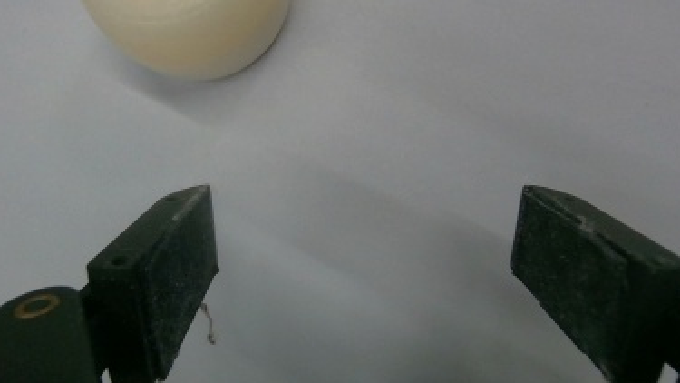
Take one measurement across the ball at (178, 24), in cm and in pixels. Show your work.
Real size: about 5.5 cm
Endpoints: (97, 24), (281, 24)
Apparent size = 281 - 97 = 184 px
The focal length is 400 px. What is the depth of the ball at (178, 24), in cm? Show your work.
Depth = focal length * real size / apparent size = 400 * 5.5 / 184 = 12.0 cm
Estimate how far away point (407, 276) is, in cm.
11.5
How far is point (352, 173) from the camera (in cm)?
12.5
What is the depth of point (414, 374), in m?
0.109
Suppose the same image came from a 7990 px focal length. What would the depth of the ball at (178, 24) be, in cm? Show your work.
Depth = focal length * real size / apparent size = 7990 * 5.5 / 184 = 238.8 cm
